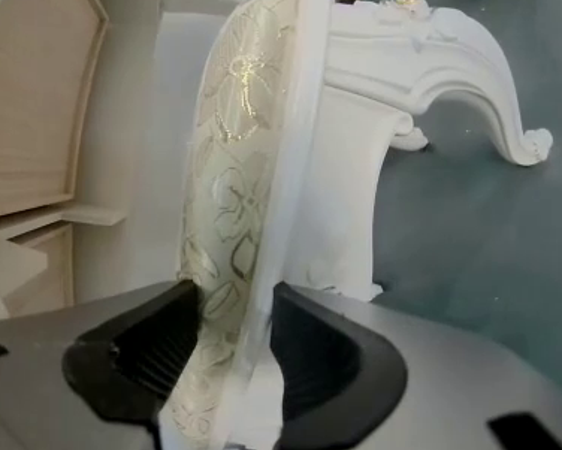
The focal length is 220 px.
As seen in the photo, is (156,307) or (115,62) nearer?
(156,307)

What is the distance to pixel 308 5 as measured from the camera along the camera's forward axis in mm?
75

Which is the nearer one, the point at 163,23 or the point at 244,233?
the point at 244,233

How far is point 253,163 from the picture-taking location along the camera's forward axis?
9.0cm

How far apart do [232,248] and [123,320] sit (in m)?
0.050

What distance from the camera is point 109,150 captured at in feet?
1.019

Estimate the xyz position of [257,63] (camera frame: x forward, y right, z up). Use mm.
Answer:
(82, -8, 69)

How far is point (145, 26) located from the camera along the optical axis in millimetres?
270

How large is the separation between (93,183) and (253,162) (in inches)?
15.22

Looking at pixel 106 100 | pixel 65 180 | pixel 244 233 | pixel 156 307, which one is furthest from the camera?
pixel 106 100

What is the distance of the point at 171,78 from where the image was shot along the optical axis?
1.096ft

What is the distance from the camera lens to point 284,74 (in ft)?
0.270

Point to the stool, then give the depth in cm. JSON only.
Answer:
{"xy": [251, 123], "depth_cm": 8.7}

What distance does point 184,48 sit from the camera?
13.01 inches

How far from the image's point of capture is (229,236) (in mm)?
95

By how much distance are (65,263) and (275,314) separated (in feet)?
1.241

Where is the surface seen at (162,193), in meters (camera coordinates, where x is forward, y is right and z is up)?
(0.376, -0.217, 0.052)

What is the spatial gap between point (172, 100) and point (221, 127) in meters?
0.364
